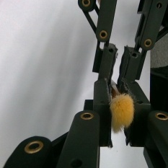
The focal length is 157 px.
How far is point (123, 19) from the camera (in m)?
0.310
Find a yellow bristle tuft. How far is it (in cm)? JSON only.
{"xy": [122, 111], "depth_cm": 7.3}
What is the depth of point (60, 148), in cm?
6.7
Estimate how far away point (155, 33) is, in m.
0.105
